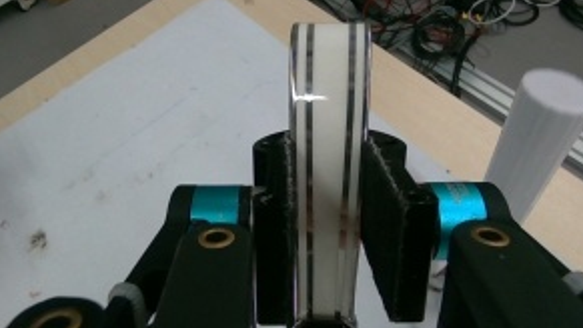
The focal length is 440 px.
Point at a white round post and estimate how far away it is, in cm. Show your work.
Position in the image: (543, 139)
Edge pixels: (505, 122), (562, 158)
Apparent size = √((562 - 505)² + (158 - 122)²) = 67 px
Physical size ≈ 1.9 cm
Depth = focal length × physical size / apparent size = 440 × 1.9 / 67 = 12.5 cm
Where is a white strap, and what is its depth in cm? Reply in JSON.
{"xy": [329, 173], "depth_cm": 9.1}
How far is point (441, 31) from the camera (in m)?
1.303
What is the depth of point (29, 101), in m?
0.577
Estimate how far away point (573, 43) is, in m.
1.220
